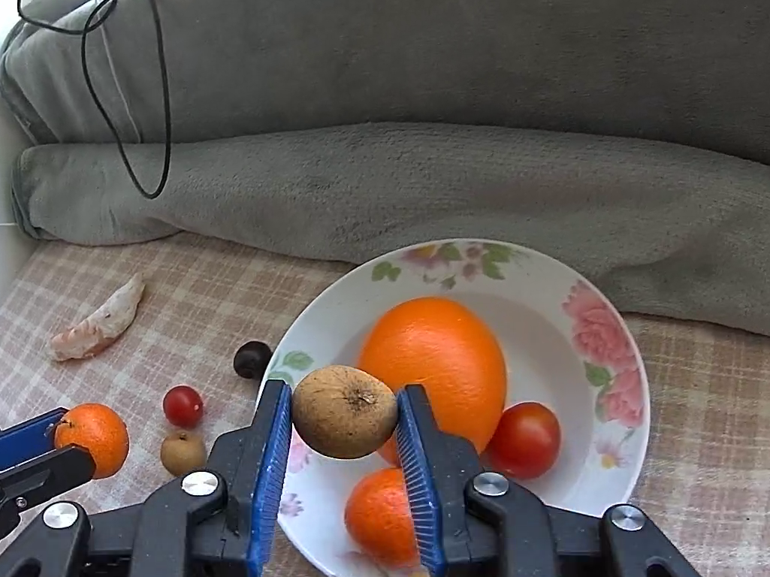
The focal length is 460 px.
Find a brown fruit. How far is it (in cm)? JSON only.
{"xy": [345, 412], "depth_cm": 11.1}
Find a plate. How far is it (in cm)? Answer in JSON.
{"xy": [614, 450], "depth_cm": 15.7}
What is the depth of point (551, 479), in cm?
17.0
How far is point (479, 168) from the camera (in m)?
0.228
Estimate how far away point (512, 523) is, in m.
0.065
